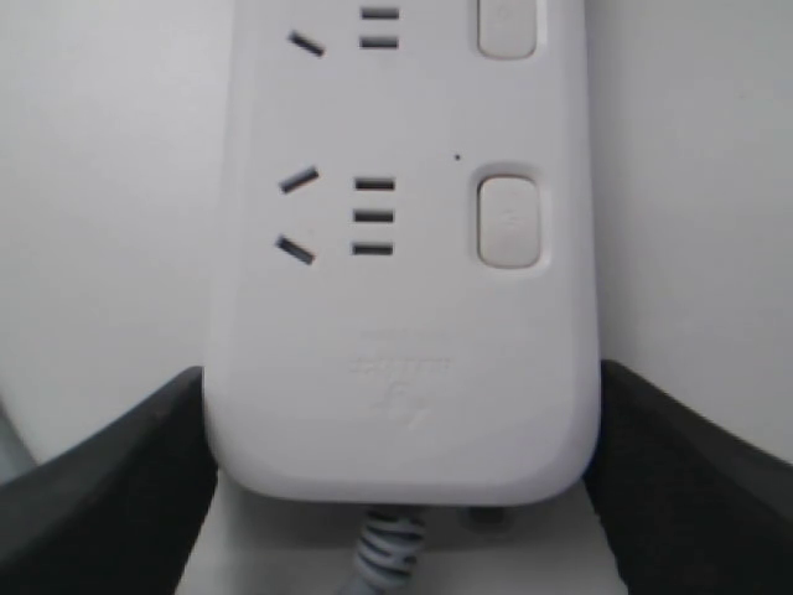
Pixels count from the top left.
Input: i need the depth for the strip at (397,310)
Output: 4.2 in
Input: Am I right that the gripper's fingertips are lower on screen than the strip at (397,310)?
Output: yes
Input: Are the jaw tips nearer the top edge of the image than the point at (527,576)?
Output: yes
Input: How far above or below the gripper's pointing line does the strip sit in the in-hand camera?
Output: up 1.1 in
